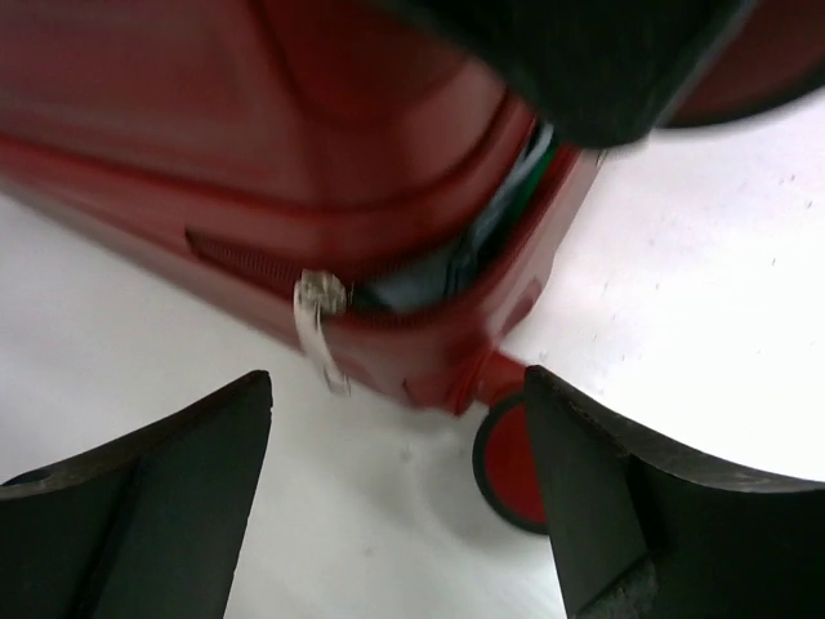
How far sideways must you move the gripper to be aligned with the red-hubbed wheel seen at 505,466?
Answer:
Right 3.9 cm.
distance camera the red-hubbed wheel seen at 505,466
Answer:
18.7 cm.
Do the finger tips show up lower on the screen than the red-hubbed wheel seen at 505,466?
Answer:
No.
